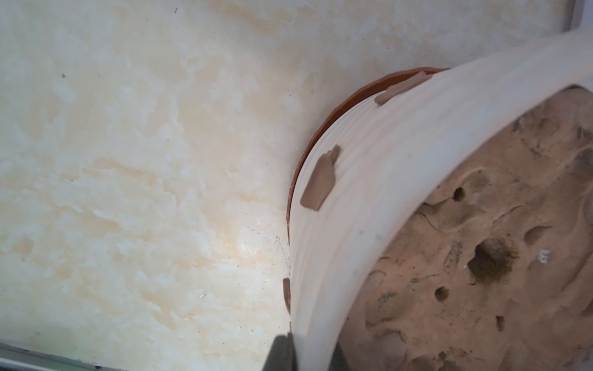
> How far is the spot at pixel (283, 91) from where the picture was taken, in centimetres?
Approximately 20.8 centimetres
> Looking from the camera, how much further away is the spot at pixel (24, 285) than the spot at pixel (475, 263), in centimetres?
Approximately 10.4 centimetres
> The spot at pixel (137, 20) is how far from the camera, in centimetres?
Approximately 18.8 centimetres
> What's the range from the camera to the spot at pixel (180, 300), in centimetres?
Approximately 25.3 centimetres
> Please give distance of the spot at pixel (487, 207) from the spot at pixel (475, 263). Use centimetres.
Approximately 3.1 centimetres
